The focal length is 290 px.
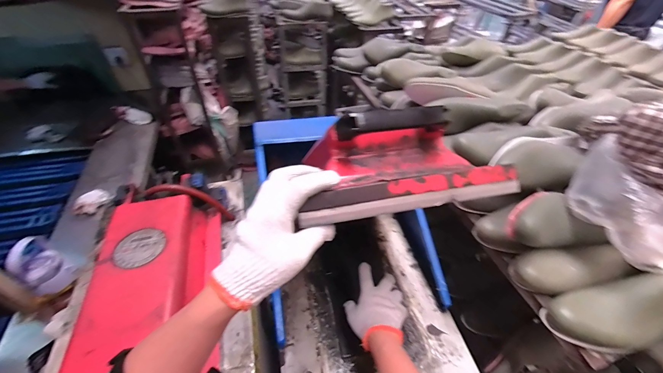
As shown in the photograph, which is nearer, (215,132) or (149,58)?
(149,58)

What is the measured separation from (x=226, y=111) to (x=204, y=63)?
2.275 feet

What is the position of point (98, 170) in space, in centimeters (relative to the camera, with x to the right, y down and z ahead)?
(-101.5, -7.1, 125.4)

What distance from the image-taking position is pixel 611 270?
0.478 metres

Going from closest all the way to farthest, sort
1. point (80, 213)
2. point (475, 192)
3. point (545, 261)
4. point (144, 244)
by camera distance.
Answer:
point (475, 192) < point (545, 261) < point (144, 244) < point (80, 213)

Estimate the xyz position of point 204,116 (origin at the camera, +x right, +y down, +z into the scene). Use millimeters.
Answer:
(-724, -400, 1642)

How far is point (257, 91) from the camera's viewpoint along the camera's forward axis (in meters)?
1.811

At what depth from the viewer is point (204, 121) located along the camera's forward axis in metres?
1.654

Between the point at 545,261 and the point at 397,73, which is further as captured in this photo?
the point at 397,73

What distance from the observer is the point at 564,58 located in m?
1.137

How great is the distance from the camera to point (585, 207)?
19.35 inches

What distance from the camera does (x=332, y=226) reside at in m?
0.341

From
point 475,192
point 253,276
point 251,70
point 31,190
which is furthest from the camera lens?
point 251,70

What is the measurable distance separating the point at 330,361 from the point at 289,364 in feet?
0.275

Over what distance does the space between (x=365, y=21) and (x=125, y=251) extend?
5.328 feet

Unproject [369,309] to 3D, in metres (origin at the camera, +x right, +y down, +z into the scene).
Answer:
(0.076, 0.247, 0.576)

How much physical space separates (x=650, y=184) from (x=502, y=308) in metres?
0.400

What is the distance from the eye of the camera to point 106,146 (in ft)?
4.452

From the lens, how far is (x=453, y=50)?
1.019 metres

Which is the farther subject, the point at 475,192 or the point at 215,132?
the point at 215,132

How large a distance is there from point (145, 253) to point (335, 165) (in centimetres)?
49.9

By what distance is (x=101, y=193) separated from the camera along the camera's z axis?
110.4 centimetres

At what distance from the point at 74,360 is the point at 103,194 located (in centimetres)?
79.4
